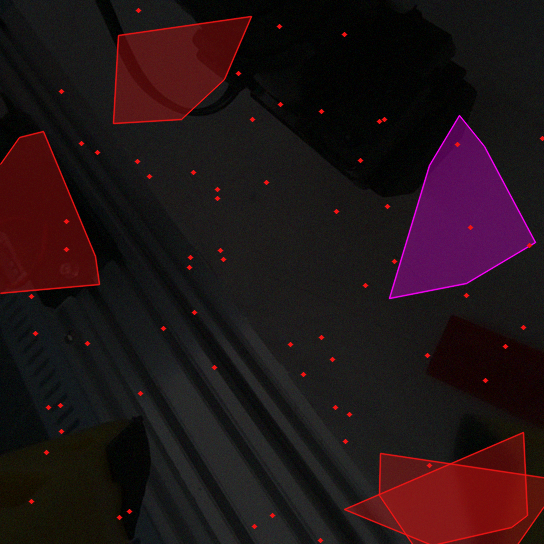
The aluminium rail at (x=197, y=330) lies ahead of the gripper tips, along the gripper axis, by 0.177 meters.
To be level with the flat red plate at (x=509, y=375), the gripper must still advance 0.093 meters.
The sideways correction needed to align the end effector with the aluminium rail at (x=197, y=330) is 0.065 meters to the left.
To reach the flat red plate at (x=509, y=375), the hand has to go right.
